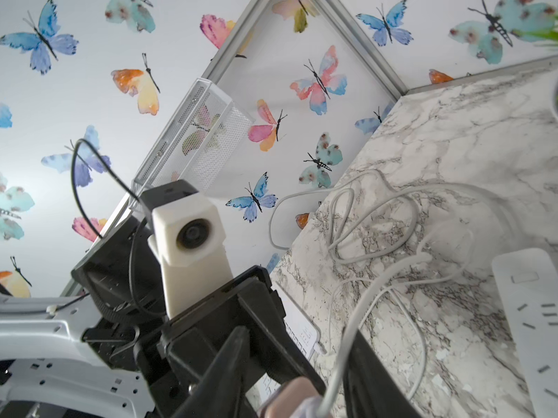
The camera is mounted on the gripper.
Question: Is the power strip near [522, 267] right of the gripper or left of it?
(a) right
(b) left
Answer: a

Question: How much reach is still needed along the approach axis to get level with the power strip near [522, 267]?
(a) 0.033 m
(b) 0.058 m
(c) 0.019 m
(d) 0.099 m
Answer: d

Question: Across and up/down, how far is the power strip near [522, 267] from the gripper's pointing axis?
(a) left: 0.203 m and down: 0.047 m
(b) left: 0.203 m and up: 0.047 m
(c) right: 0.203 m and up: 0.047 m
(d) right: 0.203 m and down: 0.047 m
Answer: d

